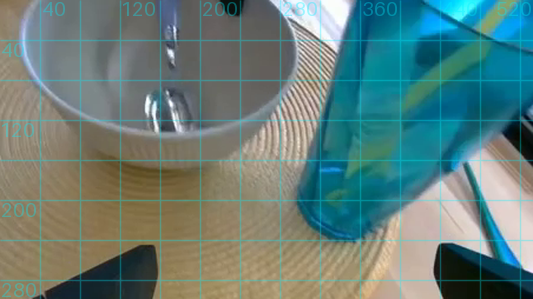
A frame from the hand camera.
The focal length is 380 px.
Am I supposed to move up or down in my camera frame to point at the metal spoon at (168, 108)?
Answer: up
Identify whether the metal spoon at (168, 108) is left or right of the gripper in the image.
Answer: left
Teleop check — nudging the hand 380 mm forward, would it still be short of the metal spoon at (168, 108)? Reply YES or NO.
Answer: NO
